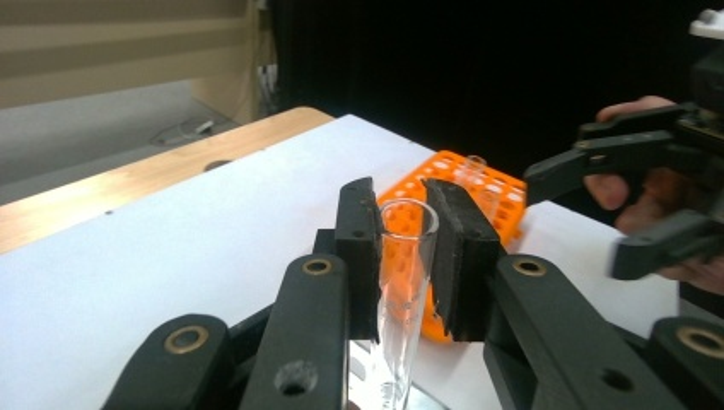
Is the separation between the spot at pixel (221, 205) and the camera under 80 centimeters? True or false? true
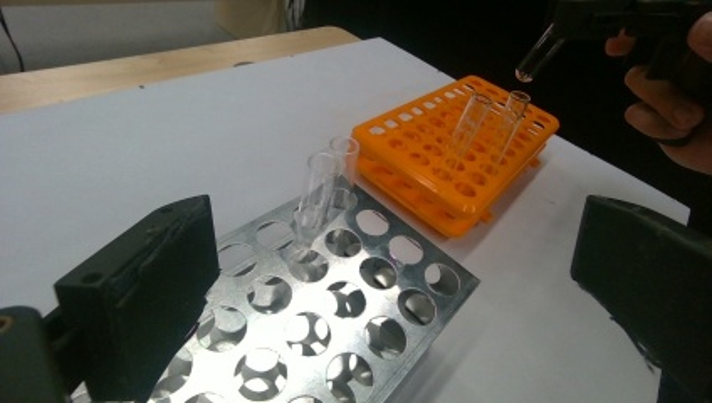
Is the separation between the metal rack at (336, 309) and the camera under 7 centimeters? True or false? false
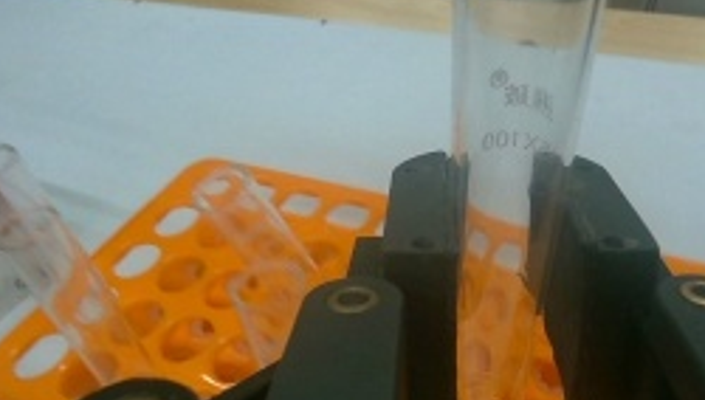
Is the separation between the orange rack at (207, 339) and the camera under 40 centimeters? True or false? true
